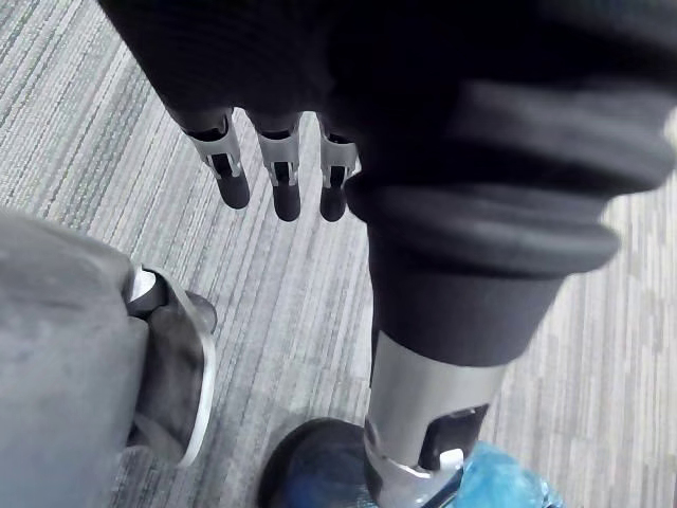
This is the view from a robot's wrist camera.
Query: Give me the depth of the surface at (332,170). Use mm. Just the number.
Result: 140
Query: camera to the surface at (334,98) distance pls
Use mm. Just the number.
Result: 60
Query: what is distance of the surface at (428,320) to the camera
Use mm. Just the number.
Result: 67
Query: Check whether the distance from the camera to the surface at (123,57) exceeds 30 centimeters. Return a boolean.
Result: true
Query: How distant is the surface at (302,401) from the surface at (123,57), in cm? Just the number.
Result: 46.7
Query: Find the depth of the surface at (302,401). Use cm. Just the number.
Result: 41.8
